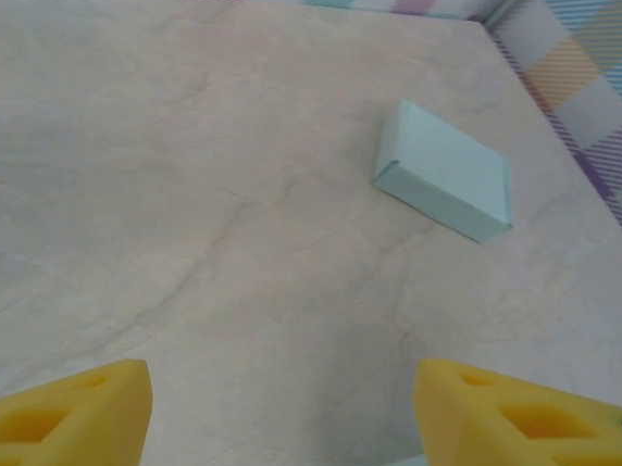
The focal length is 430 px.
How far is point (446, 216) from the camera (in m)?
0.461
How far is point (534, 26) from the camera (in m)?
0.748
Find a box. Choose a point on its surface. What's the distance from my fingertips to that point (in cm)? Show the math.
Where the fingertips would meet: pixel (282, 382), depth ≈ 9.3 cm
Box: pixel (433, 167), depth ≈ 44.5 cm
Ahead = object depth − fingertip depth = 44.5 − 9.3 = 35.2 cm
Right of the fingertips ≈ 16.1 cm
Down from the fingertips ≈ -9.0 cm
Distance = √(ahead² + right² + down²) = √(35.2² + 16.1² + (-9.0)²) = 39.7 cm
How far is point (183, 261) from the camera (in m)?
0.332
